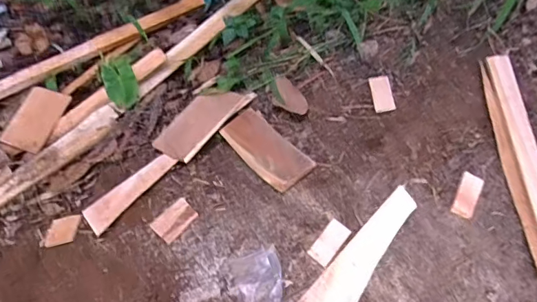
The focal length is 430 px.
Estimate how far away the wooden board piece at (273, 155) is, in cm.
79.3
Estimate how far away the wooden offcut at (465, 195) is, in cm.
72.7
